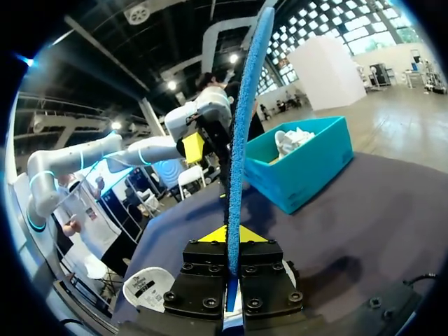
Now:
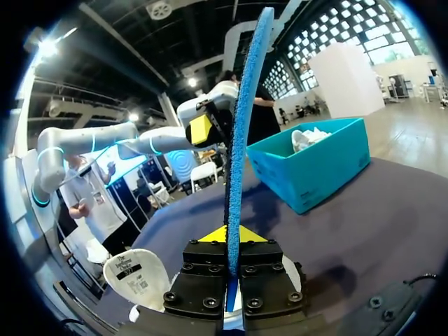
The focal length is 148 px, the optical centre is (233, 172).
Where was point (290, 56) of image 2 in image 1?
[268, 52]
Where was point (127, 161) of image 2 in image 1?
[116, 173]
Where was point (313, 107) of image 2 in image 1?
[294, 100]
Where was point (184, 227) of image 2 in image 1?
[180, 235]
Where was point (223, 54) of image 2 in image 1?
[202, 55]
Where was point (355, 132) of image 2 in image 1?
[337, 131]
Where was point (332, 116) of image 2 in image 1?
[314, 108]
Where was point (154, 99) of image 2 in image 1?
[135, 105]
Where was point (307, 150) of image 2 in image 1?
[292, 154]
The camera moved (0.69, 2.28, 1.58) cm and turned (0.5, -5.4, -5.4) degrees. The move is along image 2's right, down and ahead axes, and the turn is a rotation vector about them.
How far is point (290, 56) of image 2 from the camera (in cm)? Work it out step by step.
Match in image 1: (268, 52)
Lens distortion: too large to triangulate
Depth ≈ 515.6 cm
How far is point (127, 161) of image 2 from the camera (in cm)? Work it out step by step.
Match in image 1: (116, 173)
Lens distortion: too large to triangulate
Depth ≈ 170.4 cm
